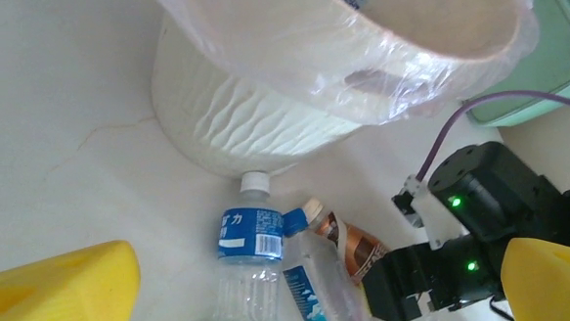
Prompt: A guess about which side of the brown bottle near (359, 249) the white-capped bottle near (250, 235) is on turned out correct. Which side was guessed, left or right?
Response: left

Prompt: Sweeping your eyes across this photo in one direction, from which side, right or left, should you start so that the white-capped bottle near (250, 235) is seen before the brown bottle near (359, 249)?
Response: left

